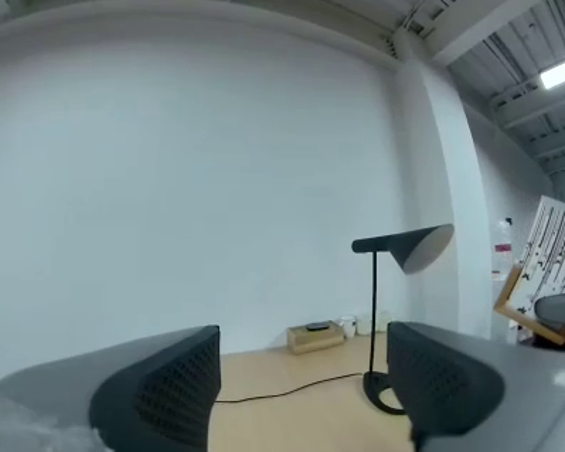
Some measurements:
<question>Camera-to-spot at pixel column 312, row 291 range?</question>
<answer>~963 mm.</answer>
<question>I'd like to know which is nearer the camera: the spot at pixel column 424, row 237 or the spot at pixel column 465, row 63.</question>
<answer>The spot at pixel column 424, row 237.</answer>
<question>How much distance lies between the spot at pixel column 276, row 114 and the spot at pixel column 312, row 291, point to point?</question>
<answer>~890 mm.</answer>
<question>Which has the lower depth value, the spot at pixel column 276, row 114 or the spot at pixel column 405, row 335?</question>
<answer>The spot at pixel column 405, row 335.</answer>
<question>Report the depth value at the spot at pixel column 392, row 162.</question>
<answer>~1201 mm.</answer>
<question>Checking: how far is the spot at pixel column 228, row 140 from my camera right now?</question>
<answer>~929 mm.</answer>
